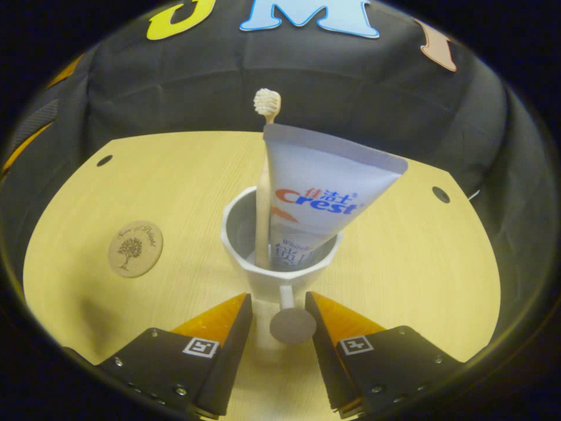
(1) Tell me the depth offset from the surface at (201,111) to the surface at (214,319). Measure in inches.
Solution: -14.3
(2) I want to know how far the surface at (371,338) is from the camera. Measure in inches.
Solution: 2.4
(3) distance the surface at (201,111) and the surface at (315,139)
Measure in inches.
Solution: 22.4
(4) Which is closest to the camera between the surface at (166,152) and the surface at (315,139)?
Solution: surface at (315,139)
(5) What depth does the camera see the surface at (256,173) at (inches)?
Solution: 12.0
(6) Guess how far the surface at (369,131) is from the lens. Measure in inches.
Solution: 17.3
